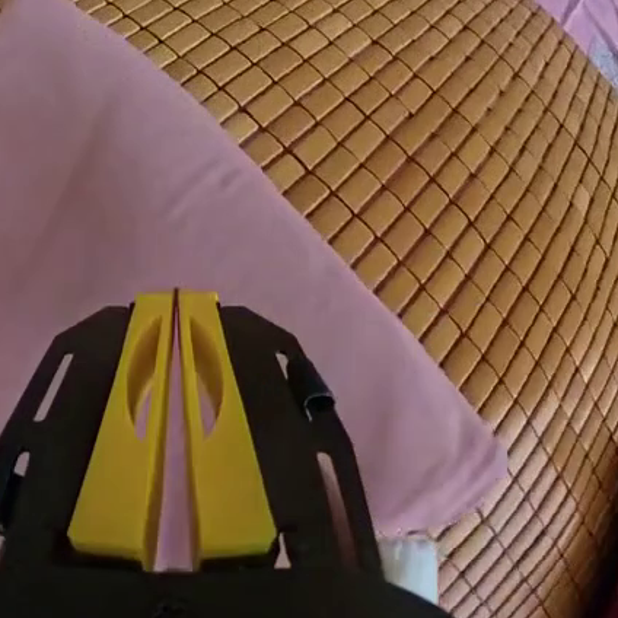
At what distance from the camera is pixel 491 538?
31.4cm

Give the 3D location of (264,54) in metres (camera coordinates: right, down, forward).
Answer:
(-0.026, -0.219, 0.317)

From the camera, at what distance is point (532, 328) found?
13.77 inches

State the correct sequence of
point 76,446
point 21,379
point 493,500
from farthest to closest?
point 493,500
point 21,379
point 76,446

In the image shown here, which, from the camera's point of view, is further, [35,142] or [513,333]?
[513,333]

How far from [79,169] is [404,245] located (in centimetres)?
25.2

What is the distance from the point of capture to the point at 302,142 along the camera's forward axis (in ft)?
1.02

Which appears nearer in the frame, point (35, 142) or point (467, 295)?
point (35, 142)

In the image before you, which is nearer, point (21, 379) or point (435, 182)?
point (21, 379)

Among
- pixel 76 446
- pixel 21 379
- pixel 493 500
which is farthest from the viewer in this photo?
pixel 493 500

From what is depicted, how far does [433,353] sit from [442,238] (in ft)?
0.30

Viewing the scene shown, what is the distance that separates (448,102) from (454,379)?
0.25 metres

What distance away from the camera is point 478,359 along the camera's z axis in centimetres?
32.7

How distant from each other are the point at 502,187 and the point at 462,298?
121 mm

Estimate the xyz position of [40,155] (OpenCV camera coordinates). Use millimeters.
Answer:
(-193, -117, 244)

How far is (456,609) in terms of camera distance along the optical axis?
29.8 cm

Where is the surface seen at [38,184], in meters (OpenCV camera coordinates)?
(-0.190, -0.092, 0.241)

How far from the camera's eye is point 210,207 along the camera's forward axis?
0.27m

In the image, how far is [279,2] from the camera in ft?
1.10

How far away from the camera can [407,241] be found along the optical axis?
0.32 metres

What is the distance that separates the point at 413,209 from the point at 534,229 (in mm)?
136

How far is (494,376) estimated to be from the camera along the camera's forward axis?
0.33m

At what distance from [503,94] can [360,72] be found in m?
0.17
